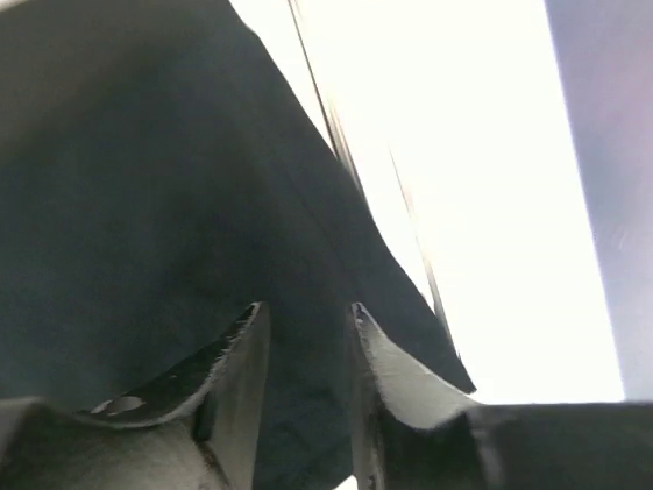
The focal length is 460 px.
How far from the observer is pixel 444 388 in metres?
0.083

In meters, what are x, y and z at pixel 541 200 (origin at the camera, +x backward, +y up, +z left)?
(-0.190, 0.019, -0.092)

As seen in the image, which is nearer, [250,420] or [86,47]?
[250,420]

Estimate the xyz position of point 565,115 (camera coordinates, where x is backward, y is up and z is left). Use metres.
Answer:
(-0.186, 0.054, -0.100)

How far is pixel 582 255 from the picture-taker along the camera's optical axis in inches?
7.77

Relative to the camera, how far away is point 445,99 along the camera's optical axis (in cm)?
17.6

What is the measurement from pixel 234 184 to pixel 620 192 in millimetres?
165

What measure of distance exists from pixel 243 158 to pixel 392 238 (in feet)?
0.216

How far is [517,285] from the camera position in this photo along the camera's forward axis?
195 mm

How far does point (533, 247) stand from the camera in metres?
0.193

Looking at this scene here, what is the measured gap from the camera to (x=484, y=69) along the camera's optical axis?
17.7 cm

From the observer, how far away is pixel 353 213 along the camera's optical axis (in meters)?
0.179

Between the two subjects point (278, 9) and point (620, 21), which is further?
point (620, 21)

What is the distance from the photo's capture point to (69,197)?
16.0 centimetres

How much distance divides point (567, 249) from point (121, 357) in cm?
18.9

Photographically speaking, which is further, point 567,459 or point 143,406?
point 143,406

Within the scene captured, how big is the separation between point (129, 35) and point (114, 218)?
0.210ft

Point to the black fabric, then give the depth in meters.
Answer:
(129, 185), 0.163 meters
